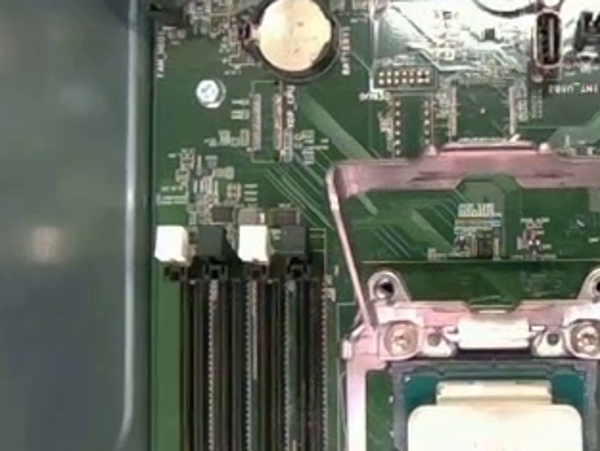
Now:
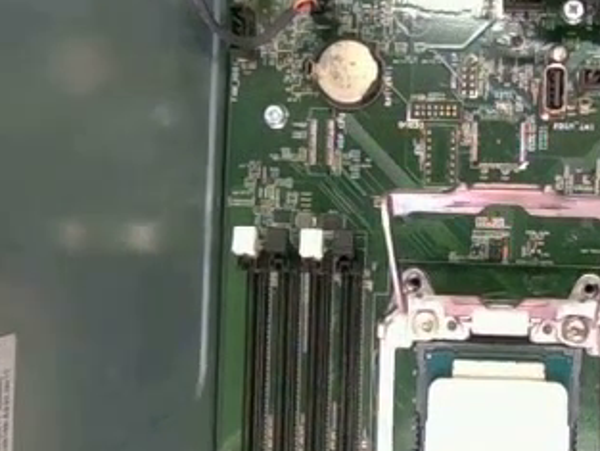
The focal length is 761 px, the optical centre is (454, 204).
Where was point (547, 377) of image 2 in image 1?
[555, 398]
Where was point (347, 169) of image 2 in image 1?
[300, 153]
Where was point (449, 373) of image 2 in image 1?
[433, 399]
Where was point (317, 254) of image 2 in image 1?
[261, 256]
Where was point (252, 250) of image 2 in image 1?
[180, 255]
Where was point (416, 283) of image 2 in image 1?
[389, 288]
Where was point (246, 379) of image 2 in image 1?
[183, 416]
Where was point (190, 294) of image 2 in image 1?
[106, 313]
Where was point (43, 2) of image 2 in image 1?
out of view
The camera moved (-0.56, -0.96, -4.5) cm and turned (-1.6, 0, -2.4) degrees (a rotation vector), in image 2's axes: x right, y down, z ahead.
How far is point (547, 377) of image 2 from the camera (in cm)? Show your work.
Match in image 1: (555, 398)
Lens distortion: small
Corrected for the turn = (555, 398) rotated by (1.6, 0, 2.4) degrees = (547, 380)
Disparity in y = 380 - 377 = 3 px, too small to triangulate
Depth ≈ 23.4 cm
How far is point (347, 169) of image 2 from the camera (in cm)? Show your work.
Match in image 1: (300, 153)
Lens distortion: small
Corrected for the turn = (300, 153) rotated by (1.6, 0, 2.4) degrees = (302, 125)
Disparity in x = 302 - 347 = -45 px
Pixels from centre = 302 - 454 = -152 px
Depth = (focal length * move right - pixels from centre * move ahead) / disparity = (761 * (-0.56) - (-152) * (-4.5)) / (-45) = (-426.16 - 684) / (-45) = -1110.16 / (-45) = 24.7 cm
